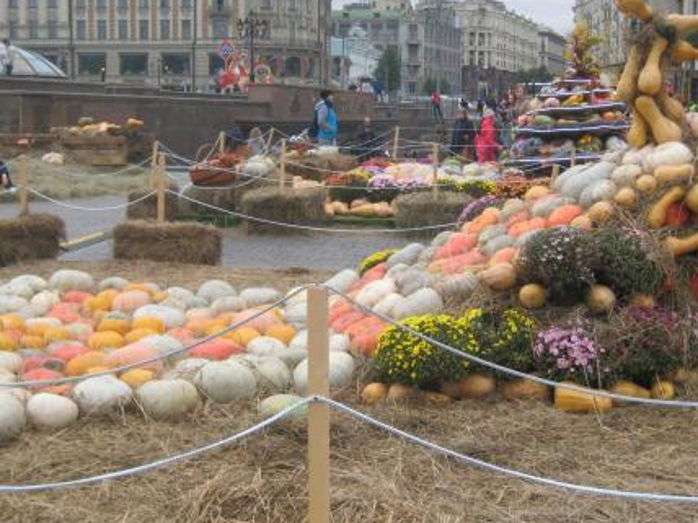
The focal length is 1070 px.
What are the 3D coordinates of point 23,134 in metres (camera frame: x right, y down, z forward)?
(-8.14, -3.18, 26.67)

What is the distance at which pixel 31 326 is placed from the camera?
24.6 ft

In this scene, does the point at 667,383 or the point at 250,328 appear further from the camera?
the point at 250,328

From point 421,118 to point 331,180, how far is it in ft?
99.8

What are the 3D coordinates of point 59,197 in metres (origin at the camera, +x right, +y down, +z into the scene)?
(-5.39, -1.18, 19.89)

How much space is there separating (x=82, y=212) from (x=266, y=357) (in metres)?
12.3

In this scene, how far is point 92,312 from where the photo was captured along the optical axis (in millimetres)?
8307

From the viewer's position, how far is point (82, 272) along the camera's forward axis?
959 cm

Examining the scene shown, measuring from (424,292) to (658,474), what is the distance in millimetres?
2367

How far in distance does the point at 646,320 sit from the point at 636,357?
270mm

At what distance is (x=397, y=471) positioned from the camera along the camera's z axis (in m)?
4.94

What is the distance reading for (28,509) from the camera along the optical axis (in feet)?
15.4

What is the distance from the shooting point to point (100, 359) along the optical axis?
21.9ft

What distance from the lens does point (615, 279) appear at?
649cm

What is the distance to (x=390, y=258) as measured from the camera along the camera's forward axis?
8.66 metres

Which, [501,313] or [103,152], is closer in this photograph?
[501,313]

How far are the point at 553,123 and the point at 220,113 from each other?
629 inches

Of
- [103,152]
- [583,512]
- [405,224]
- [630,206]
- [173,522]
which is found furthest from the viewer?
[103,152]

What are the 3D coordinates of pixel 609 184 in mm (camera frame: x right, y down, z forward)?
(1779, -525, 7360)

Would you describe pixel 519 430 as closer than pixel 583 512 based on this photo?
No

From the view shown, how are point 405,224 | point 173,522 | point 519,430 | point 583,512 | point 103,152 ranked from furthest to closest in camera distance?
point 103,152 → point 405,224 → point 519,430 → point 583,512 → point 173,522

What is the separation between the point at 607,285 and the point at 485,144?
613 inches

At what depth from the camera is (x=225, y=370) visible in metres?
6.19
